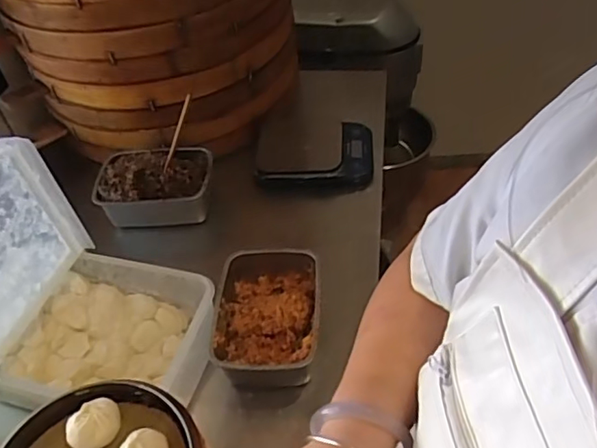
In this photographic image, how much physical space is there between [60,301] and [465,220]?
0.586 metres

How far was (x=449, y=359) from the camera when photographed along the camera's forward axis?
328 mm

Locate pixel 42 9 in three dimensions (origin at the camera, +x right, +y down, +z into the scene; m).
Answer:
(-0.389, -0.324, 0.835)

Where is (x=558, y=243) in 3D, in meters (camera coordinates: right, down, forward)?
(0.128, 0.010, 0.272)

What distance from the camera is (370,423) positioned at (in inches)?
14.24

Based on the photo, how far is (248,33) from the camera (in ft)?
2.963

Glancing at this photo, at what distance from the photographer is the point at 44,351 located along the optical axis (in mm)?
700

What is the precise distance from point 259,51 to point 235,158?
209 mm

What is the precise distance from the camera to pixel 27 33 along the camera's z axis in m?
0.887

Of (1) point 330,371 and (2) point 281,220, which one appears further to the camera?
(2) point 281,220

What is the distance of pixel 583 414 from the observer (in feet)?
0.801

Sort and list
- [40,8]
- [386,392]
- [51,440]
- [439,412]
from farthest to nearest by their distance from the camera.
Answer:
[40,8]
[51,440]
[386,392]
[439,412]

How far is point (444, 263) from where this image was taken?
40.7cm

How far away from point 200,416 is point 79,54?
58.0cm

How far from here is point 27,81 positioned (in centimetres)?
106.0

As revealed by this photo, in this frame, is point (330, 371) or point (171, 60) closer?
point (330, 371)

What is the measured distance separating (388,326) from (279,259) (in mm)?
366

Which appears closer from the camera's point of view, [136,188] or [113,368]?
[113,368]

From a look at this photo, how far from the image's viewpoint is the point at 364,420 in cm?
36.3

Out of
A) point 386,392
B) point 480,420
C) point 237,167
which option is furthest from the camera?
point 237,167

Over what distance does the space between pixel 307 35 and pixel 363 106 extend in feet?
1.033

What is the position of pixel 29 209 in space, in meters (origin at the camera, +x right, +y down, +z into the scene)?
(-0.322, -0.017, 0.660)

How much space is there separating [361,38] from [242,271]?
0.776m
